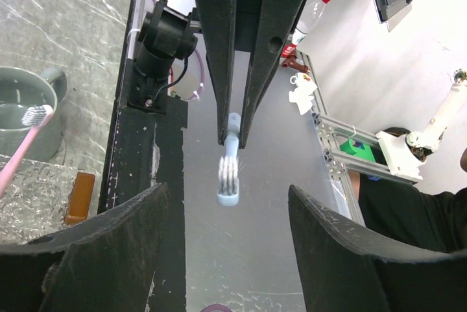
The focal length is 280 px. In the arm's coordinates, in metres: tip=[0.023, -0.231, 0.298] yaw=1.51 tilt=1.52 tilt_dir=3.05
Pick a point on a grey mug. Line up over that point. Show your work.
Grey mug: pixel (6, 89)
Where the gripper would land: (120, 286)
Offset right in the picture ≈ -0.198 m
Offset up in the picture ≈ 0.196 m
Picture right, in the arm's axes = (cos(yaw), sin(yaw)) = (cos(1.51), sin(1.51)) = (0.061, 0.998)
Picture up, in the arm's axes = (-sin(yaw), cos(yaw)) = (-0.998, 0.061)
Move = offset right × picture right + offset up × picture up = -0.198 × (0.061, 0.998) + 0.196 × (-0.998, 0.061) = (-0.208, -0.186) m
Target = tip + move = (0.023, -0.231) + (-0.208, -0.186) = (-0.185, -0.417) m
Distance to move = √((-0.208)² + (-0.186)²) = 0.279 m
Lined up already (within 0.02 m)? 0.279 ≥ 0.02, so no
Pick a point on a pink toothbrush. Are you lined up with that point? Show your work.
Pink toothbrush: pixel (38, 114)
Where the gripper would land: (120, 286)
Offset right in the picture ≈ -0.120 m
Offset up in the picture ≈ 0.084 m
Picture right, in the arm's axes = (cos(yaw), sin(yaw)) = (cos(1.51), sin(1.51)) = (0.061, 0.998)
Picture up, in the arm's axes = (-sin(yaw), cos(yaw)) = (-0.998, 0.061)
Move = offset right × picture right + offset up × picture up = -0.120 × (0.061, 0.998) + 0.084 × (-0.998, 0.061) = (-0.091, -0.115) m
Target = tip + move = (0.023, -0.231) + (-0.091, -0.115) = (-0.068, -0.346) m
Distance to move = √((-0.091)² + (-0.115)²) = 0.147 m
Lined up (within 0.02 m)? 0.147 ≥ 0.02, so no
